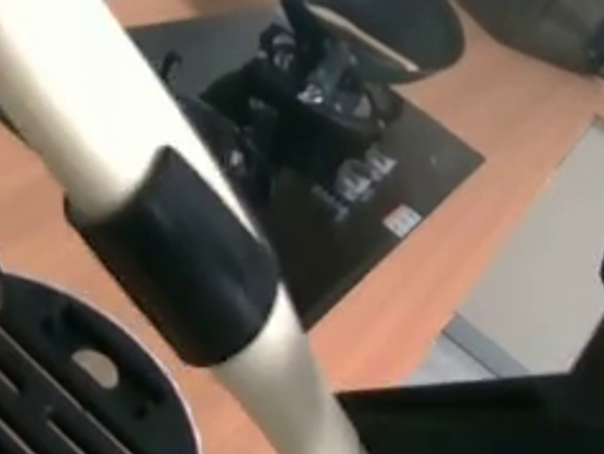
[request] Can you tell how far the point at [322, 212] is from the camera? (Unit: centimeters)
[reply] 89.2 cm
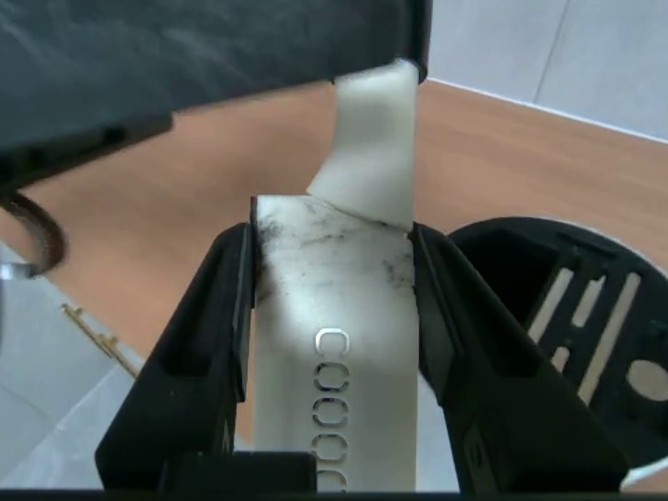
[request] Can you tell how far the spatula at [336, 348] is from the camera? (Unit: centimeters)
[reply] 12.3 cm
